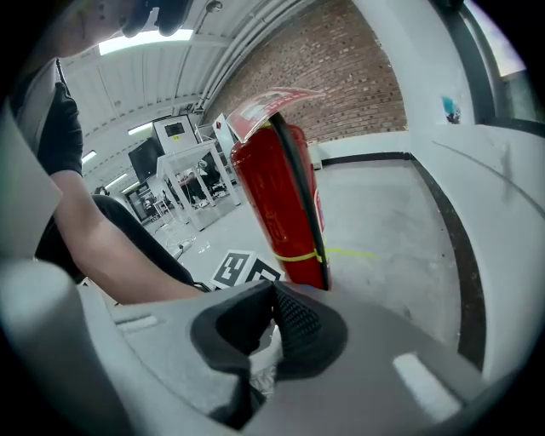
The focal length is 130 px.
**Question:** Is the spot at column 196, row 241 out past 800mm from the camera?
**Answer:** Yes.

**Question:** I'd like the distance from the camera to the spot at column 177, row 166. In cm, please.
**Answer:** 115.5

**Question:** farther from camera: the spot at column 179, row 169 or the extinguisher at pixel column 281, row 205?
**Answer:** spot at column 179, row 169

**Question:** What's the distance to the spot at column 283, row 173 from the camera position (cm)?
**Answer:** 16.8

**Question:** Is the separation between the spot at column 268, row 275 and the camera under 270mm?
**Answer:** Yes.

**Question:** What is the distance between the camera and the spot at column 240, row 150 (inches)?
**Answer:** 6.6

